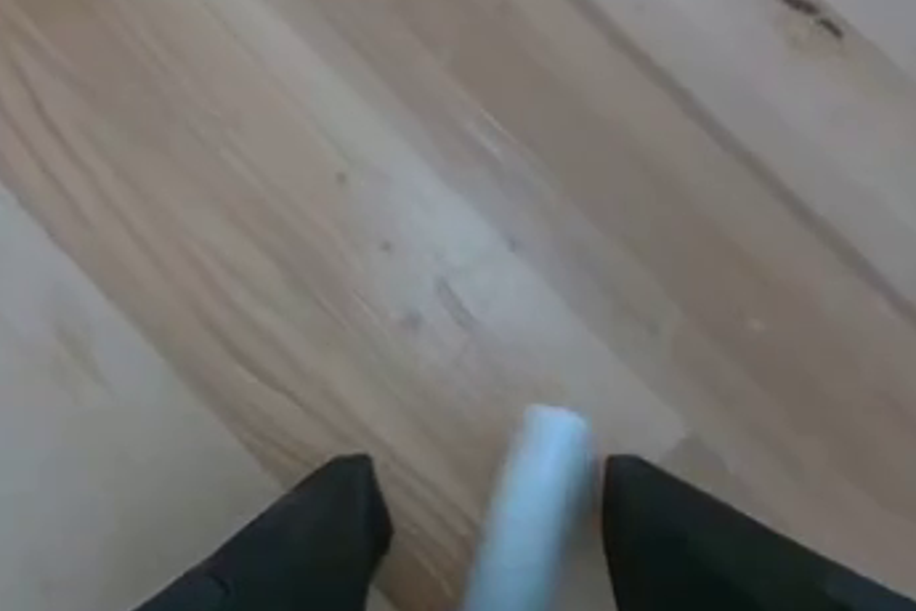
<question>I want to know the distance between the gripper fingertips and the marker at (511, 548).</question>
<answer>About 1.6 centimeters</answer>
